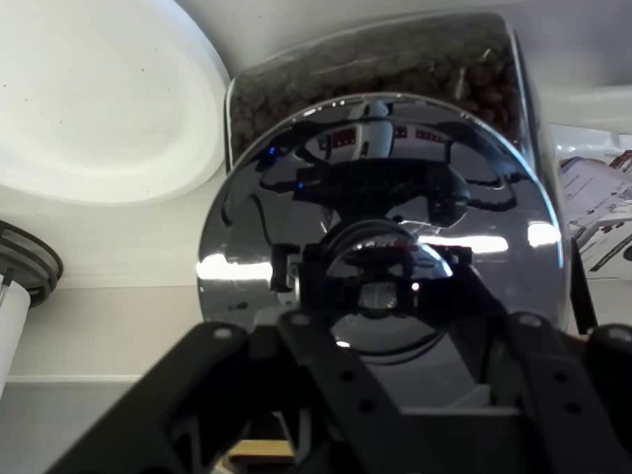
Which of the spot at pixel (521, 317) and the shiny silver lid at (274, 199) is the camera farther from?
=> the shiny silver lid at (274, 199)
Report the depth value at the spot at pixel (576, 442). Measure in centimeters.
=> 7.9 cm
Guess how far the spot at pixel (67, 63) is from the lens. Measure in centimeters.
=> 30.0 cm
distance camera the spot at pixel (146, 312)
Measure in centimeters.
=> 55.4 cm
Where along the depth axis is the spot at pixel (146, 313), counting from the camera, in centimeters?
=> 55.4 cm
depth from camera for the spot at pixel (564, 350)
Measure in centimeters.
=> 11.2 cm
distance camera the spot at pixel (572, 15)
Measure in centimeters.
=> 27.6 cm
